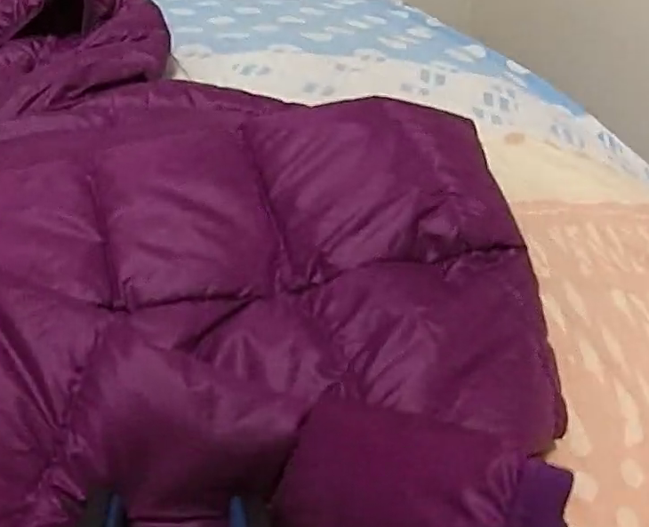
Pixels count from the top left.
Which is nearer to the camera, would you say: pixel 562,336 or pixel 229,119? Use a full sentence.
Out of pixel 562,336 and pixel 229,119, closest to the camera is pixel 562,336.
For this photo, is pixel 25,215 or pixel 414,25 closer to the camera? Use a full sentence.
Of pixel 25,215 and pixel 414,25, the one in front from the camera's view is pixel 25,215.
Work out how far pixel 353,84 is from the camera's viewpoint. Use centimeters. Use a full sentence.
Judging by eye, pixel 353,84 is 37cm from the camera.
